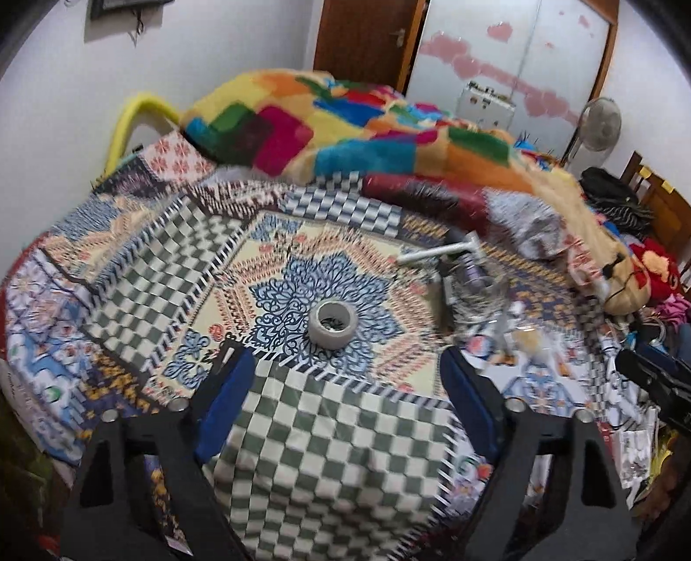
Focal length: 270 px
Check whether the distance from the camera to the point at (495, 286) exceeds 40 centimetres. Nope
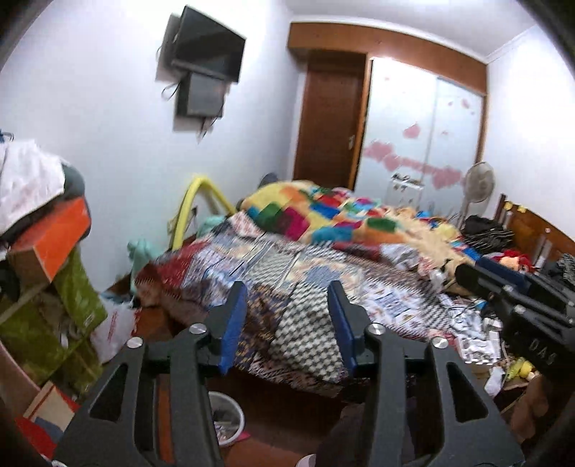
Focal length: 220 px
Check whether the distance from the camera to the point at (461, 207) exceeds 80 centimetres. Yep
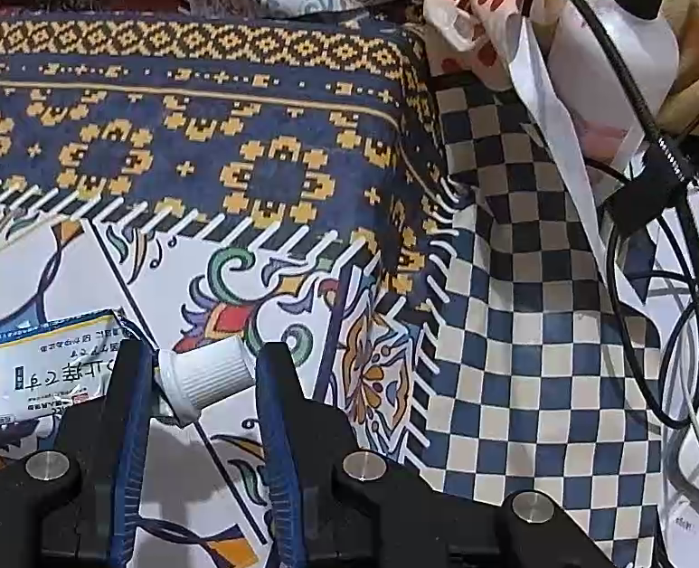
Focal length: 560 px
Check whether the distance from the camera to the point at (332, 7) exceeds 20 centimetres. Yep
